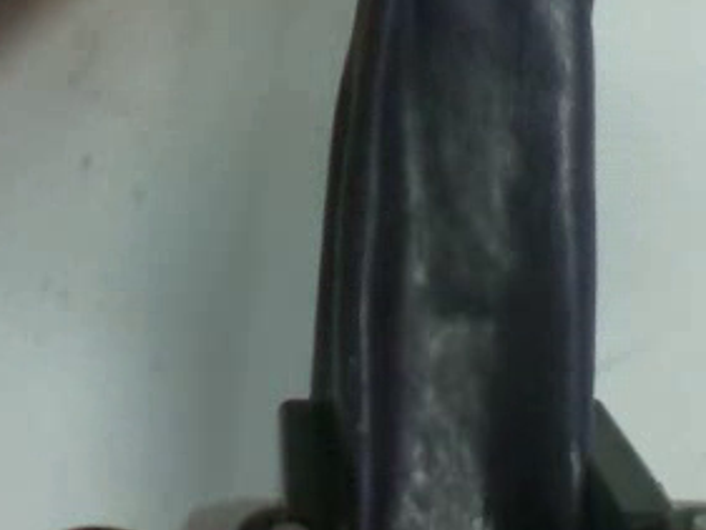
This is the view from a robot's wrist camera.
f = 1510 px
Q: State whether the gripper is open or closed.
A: Partly open, with something between its jaws
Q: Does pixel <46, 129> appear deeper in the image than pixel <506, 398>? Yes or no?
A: yes
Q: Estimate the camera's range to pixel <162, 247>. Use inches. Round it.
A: ~10 inches
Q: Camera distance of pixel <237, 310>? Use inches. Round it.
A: ~10 inches
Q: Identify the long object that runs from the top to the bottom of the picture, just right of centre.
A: It looks like a glossy, dark purple eggplant.
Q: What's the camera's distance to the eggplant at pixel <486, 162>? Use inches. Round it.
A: ~7 inches
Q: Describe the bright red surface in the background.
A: The background surface isn't bright red; it is a pale greyish white.
